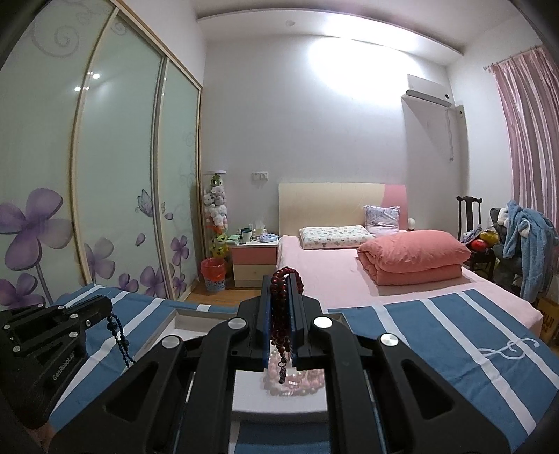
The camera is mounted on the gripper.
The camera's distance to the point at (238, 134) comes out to 7 ft.
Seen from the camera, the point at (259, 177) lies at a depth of 8 ft.
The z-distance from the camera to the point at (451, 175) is 7 ft.
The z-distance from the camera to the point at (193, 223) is 7 ft.
